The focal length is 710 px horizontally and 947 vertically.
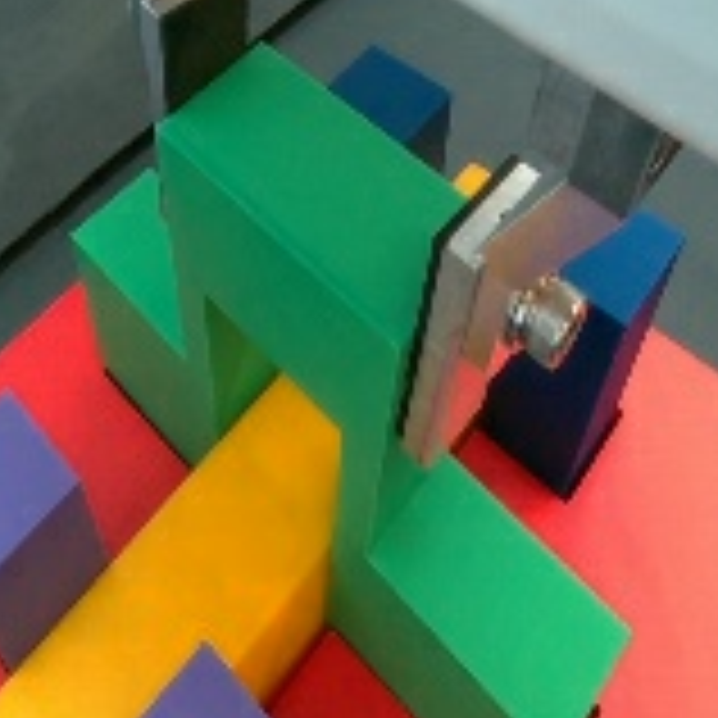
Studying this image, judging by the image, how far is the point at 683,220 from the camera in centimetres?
35.7

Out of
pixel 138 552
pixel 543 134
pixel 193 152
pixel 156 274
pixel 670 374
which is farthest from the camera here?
pixel 670 374

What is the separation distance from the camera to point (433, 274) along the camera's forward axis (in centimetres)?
11.7

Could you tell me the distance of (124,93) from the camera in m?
0.364

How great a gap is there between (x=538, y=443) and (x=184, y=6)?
0.426 ft

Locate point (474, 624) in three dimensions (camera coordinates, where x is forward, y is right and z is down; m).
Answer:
(0.158, 0.025, 0.044)

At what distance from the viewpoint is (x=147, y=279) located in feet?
0.654

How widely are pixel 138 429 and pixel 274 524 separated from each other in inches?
2.70

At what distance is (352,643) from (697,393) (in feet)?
0.414

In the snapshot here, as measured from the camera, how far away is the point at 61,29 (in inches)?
13.58

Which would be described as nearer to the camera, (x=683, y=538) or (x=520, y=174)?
(x=520, y=174)

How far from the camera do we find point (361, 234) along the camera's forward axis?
134 millimetres

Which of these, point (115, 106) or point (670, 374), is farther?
point (115, 106)

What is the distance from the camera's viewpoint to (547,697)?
0.152 meters

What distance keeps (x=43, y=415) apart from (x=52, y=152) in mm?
158

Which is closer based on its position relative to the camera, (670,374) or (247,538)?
(247,538)

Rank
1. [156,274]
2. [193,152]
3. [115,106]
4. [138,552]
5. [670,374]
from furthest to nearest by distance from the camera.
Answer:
[115,106] → [670,374] → [156,274] → [138,552] → [193,152]

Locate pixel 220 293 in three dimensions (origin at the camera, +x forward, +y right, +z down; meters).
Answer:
(0.156, -0.031, -0.011)

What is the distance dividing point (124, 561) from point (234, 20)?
0.096m

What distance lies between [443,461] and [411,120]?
75 mm

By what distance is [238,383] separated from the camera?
7.47 inches

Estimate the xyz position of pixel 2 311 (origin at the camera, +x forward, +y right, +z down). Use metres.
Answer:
(0.316, -0.166, -0.017)

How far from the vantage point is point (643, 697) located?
18.4 cm
